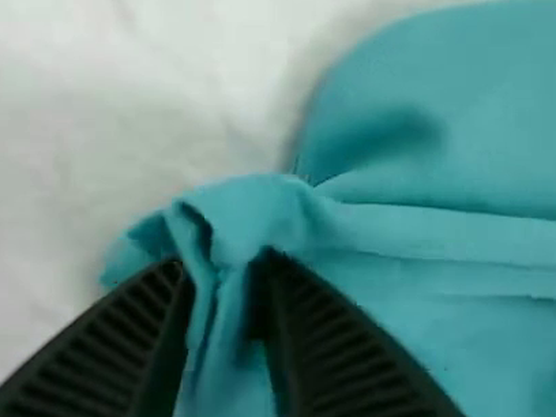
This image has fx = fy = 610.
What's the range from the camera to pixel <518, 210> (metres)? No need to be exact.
~0.15 m.
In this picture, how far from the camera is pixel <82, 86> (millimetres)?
~148 mm.
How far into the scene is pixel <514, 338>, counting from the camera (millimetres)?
~166 mm.
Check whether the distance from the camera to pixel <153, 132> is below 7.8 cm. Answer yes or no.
No.
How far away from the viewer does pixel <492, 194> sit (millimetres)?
~147 mm.
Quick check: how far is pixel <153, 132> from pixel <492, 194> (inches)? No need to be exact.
~3 in.
